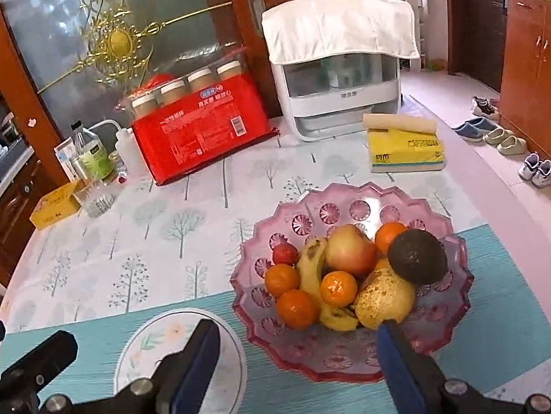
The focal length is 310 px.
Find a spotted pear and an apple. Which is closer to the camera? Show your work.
Spotted pear: pixel (385, 300), depth ≈ 31.5 cm
Apple: pixel (349, 249), depth ≈ 36.8 cm
Depths: 31.5 < 36.8
Closer to the camera: spotted pear
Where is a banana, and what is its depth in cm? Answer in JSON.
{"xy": [314, 269], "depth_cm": 38.5}
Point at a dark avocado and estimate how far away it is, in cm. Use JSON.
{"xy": [417, 257], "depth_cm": 30.1}
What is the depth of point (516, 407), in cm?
6.4
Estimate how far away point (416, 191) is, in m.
0.50
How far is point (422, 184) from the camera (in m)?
0.51
